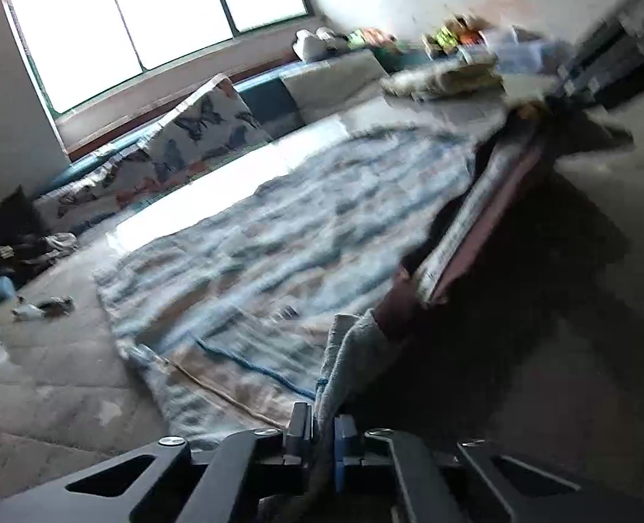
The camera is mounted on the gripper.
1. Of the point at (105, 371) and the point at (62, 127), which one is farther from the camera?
point at (62, 127)
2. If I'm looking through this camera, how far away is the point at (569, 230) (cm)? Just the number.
25
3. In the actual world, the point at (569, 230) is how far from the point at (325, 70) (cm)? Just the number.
216
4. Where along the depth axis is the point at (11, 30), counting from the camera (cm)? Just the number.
147
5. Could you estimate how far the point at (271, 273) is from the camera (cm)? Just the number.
32
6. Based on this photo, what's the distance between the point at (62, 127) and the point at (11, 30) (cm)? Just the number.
83
